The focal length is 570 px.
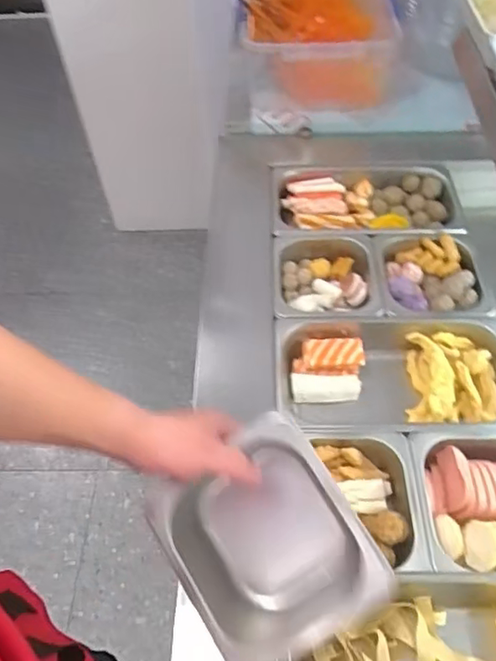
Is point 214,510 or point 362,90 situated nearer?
point 214,510

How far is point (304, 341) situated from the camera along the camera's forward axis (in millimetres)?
834

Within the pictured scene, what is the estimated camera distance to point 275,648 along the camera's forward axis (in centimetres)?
49.8

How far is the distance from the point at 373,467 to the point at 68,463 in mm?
1053

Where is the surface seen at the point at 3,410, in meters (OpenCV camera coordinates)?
(-0.198, 0.063, 0.466)

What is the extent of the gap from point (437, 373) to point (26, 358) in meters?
0.56

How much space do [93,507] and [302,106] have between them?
1094 mm

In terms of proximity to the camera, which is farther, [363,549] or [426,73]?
[426,73]

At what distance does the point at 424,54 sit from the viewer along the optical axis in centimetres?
116.2

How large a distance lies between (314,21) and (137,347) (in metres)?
1.09

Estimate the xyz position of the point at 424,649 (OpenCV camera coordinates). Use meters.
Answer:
(0.187, 0.335, 0.630)

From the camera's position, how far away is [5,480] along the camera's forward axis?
1533 mm

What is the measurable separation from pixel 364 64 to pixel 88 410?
2.820ft

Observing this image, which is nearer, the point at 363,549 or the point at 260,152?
the point at 363,549

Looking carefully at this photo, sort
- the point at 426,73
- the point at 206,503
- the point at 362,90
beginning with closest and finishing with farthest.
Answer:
the point at 206,503 → the point at 362,90 → the point at 426,73

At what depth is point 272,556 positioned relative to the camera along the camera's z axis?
56.5 centimetres

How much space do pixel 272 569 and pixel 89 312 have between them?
1.45 m

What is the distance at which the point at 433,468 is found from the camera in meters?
0.73

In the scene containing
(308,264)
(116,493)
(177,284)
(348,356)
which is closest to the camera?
(348,356)

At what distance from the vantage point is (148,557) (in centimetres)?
139.5

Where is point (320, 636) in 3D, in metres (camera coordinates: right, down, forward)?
(0.060, 0.250, 0.490)

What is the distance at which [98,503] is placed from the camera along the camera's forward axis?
1.48 meters

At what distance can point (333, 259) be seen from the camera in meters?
0.94
